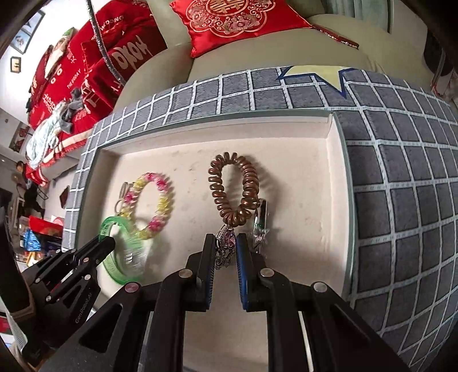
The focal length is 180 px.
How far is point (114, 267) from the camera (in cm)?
16.1
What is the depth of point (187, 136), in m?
0.166
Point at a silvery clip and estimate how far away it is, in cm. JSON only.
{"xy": [262, 221], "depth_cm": 12.7}
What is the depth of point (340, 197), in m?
0.101
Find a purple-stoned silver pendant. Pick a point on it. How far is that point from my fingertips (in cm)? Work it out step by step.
Where the fingertips would meet: at (225, 244), depth ~ 12.9 cm
Purple-stoned silver pendant: at (227, 240), depth ~ 12.7 cm
Forward = object depth - fingertip depth = 12.7 - 12.9 = -0.2 cm
Right of the fingertips ~ 0.1 cm
Down from the fingertips ~ -0.3 cm
Total distance = sqrt(forward**2 + right**2 + down**2) = sqrt((-0.2)**2 + 0.1**2 + (-0.3)**2) = 0.4 cm
